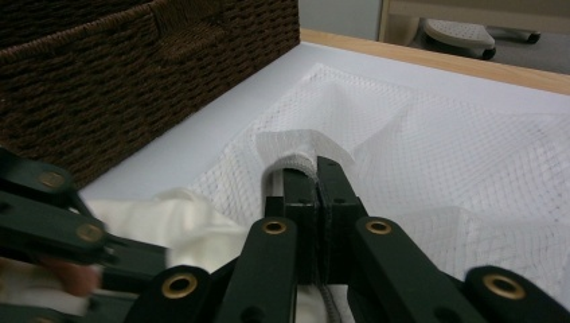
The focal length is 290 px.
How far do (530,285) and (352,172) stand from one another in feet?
0.641

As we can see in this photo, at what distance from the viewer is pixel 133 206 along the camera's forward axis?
0.209 metres

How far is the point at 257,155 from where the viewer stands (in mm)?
275

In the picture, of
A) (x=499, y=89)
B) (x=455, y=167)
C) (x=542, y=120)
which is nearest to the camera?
(x=455, y=167)

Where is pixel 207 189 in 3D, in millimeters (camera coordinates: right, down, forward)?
(-66, 24, 251)

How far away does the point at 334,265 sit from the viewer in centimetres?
8.0

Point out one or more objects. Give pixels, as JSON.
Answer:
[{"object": "white mesh laundry bag", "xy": [289, 152]}]

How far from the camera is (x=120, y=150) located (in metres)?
0.280

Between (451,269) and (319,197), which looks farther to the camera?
(451,269)

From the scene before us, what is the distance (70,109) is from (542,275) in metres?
0.352

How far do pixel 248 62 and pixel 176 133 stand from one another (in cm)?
13.5

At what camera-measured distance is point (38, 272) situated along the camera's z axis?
98 mm

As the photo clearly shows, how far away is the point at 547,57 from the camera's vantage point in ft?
4.985

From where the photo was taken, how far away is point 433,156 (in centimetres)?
25.2

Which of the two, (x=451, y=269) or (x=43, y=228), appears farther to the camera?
(x=451, y=269)

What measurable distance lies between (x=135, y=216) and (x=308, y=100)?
21.6 centimetres

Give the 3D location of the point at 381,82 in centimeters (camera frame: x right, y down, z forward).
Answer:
(11.4, -9.3, 34.6)

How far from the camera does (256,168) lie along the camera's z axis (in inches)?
10.34
